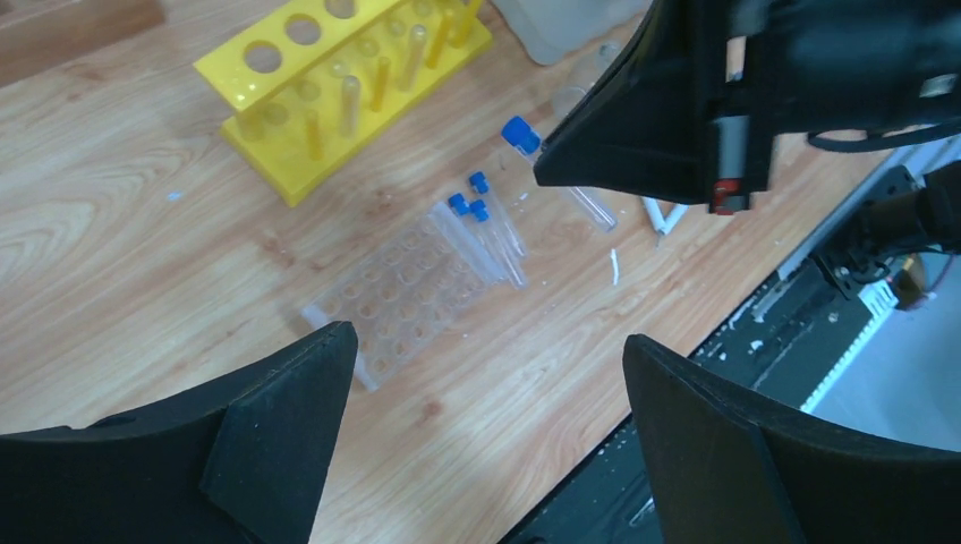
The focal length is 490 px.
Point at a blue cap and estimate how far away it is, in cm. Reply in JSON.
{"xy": [518, 133], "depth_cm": 23.6}
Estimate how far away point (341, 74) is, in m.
0.387
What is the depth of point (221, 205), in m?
0.360
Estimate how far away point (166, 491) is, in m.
0.065
